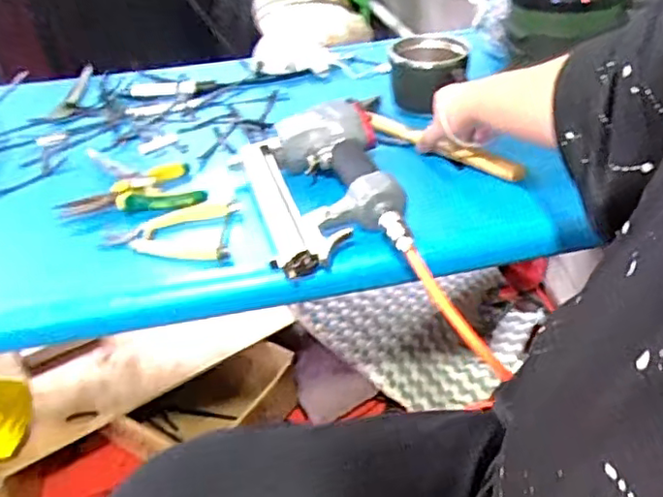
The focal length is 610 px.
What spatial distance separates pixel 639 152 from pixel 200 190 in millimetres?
481

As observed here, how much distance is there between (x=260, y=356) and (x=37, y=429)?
0.346 m

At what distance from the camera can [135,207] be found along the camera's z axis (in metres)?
0.664

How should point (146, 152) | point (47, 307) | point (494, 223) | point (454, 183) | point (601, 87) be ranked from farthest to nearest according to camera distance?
point (146, 152)
point (454, 183)
point (494, 223)
point (47, 307)
point (601, 87)

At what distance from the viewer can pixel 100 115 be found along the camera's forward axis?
2.918 ft

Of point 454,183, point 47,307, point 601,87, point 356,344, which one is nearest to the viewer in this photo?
point 601,87

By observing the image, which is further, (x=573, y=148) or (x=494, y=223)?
(x=494, y=223)

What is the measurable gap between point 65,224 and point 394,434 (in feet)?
1.427

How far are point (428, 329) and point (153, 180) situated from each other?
0.554 metres

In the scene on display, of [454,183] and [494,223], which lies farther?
[454,183]

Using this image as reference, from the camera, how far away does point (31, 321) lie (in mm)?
549

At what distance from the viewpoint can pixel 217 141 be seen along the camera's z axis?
0.803 metres

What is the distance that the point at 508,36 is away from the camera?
0.767 metres

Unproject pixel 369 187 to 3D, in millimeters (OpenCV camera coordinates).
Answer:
(37, -58, 576)

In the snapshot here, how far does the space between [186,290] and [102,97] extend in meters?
0.500

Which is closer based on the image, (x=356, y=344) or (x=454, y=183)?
(x=454, y=183)

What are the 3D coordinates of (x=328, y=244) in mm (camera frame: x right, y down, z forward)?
(-3, -4, 576)

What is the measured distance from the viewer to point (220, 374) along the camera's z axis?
41.46 inches

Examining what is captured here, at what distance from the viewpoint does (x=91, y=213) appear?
26.04 inches

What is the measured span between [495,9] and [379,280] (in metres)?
0.560

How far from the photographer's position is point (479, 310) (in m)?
1.163

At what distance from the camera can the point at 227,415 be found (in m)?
1.069

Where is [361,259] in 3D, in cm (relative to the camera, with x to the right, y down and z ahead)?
(2.9, 1.0, 58.5)
